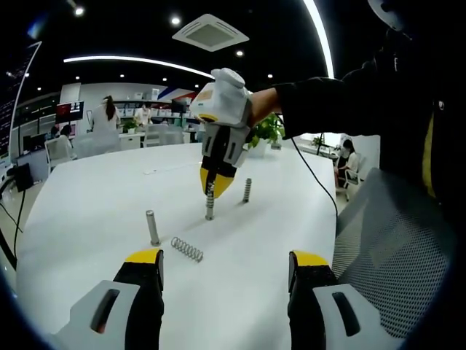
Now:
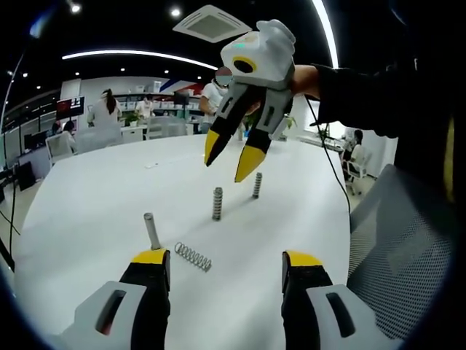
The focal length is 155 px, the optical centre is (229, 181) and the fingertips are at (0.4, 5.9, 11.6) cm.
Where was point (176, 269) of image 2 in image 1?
[171, 262]
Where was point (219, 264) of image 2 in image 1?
[211, 256]
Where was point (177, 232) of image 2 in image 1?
[173, 229]
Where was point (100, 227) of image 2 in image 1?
[103, 225]
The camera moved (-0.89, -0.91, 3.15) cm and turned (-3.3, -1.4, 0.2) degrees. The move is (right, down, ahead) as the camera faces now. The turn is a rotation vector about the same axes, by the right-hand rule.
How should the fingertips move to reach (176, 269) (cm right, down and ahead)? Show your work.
Match in image 1: (171, 262)
Lens distortion: too large to triangulate
Depth by eye ≈ 15.7 cm
Right of the camera ≈ -6.4 cm
Down from the camera ≈ 10.7 cm
Offset = (right, down, depth) − fingertips = (-6.4, 10.7, 15.7) − (0.4, 5.9, 11.6) = (-6.8, 4.8, 4.1) cm
If I closed now, would that point be between the fingertips? no
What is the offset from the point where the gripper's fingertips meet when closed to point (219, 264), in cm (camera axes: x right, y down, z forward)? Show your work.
Match in image 1: (211, 256)
Lens distortion: small
Without the rotation = (211, 256) rotated by (3.3, 1.4, -0.2) degrees = (215, 245)
Shift in y = 245 − 264 = -19 px
Pixels from centre = 245 − 181 = 64 px
Depth = (focal length × move down − pixels from centre × move ahead) ÷ shift = (155 × (-0.91) − 64 × 3.15) ÷ (-19) = (-141.05 − 201.6) ÷ (-19) = -342.65 ÷ (-19) = 18.0 cm
Right of the camera ≈ -1.3 cm
Down from the camera ≈ 10.8 cm
Offset = (right, down, depth) − fingertips = (-1.3, 10.8, 18.0) − (0.4, 5.9, 11.6) = (-1.7, 4.9, 6.4) cm
If I closed now, would that point be between the fingertips? no
